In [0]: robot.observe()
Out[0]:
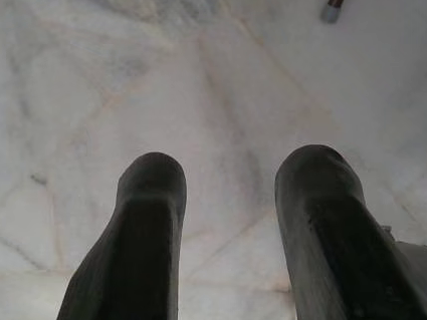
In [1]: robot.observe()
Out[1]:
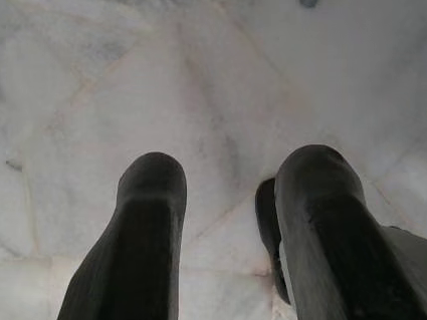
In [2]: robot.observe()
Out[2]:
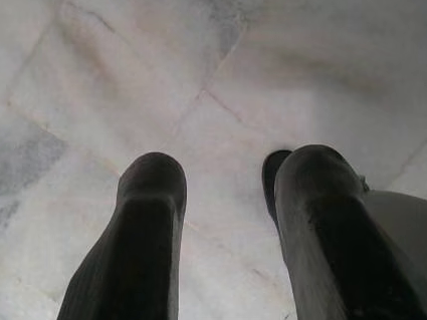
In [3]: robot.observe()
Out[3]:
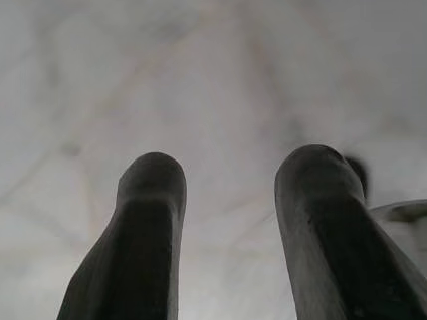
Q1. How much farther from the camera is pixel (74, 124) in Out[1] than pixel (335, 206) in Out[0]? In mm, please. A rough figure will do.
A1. 562 millimeters

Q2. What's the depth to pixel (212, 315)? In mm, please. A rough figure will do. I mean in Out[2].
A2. 624 millimeters

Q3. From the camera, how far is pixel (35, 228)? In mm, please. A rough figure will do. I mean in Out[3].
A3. 642 millimeters

